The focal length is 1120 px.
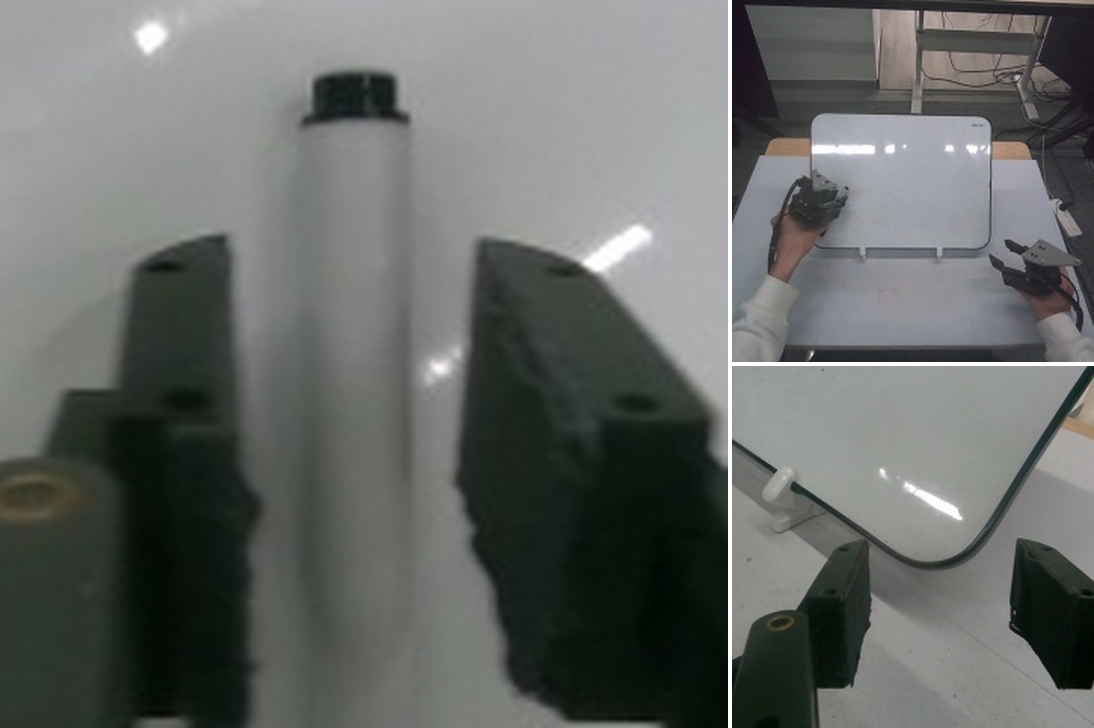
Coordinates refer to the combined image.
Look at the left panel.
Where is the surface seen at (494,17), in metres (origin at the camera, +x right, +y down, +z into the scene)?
(0.013, -0.035, 0.117)

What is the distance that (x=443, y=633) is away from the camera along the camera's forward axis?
0.118 meters

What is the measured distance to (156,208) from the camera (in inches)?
4.20

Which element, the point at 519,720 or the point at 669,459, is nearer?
the point at 669,459

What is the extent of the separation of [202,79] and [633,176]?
1.86 inches

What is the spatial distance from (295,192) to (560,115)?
3.1cm

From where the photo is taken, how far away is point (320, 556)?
10.2cm

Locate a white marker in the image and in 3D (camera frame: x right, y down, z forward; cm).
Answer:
(356,464), at (-0.1, 0.9, 10.1)

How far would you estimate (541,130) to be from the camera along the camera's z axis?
11.9 cm

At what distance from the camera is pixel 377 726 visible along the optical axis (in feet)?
0.360

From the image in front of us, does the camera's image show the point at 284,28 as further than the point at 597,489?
Yes

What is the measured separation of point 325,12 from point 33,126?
0.031m

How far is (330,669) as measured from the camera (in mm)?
104

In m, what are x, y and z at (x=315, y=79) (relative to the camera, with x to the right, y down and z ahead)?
(-0.005, -0.028, 0.111)

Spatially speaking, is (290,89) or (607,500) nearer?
(607,500)

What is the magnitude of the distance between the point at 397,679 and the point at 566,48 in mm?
67

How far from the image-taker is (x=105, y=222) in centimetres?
10.5

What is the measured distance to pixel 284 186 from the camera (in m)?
0.110
